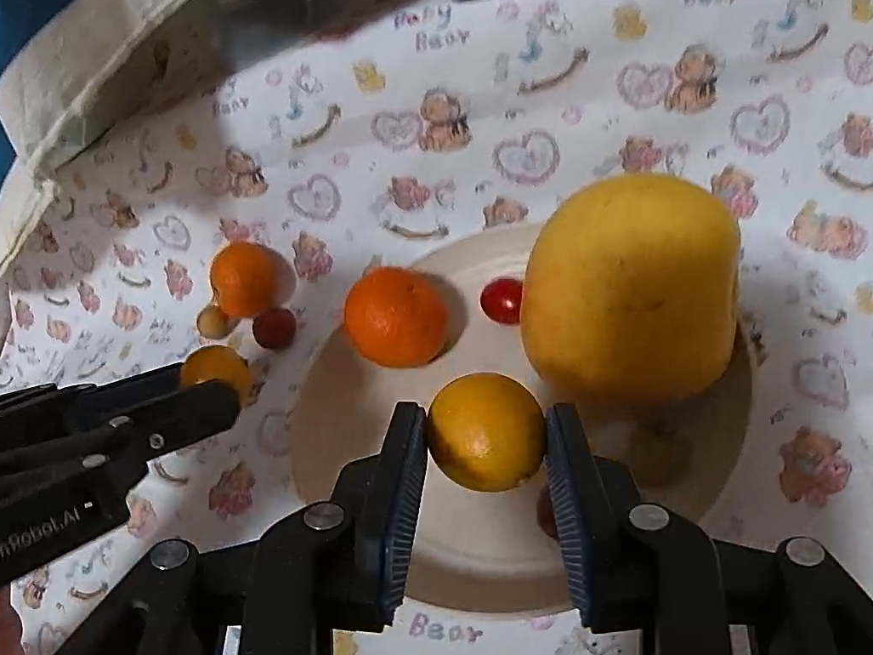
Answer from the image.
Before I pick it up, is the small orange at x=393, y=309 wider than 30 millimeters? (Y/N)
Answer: Y
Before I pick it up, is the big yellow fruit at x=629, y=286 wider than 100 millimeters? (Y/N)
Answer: N
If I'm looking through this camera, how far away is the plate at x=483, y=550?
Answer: approximately 17.6 centimeters
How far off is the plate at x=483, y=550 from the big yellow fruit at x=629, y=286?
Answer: approximately 11.1 centimeters
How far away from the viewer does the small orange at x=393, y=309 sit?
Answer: approximately 23.1 centimeters
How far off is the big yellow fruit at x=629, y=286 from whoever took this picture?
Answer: approximately 15.2 centimeters
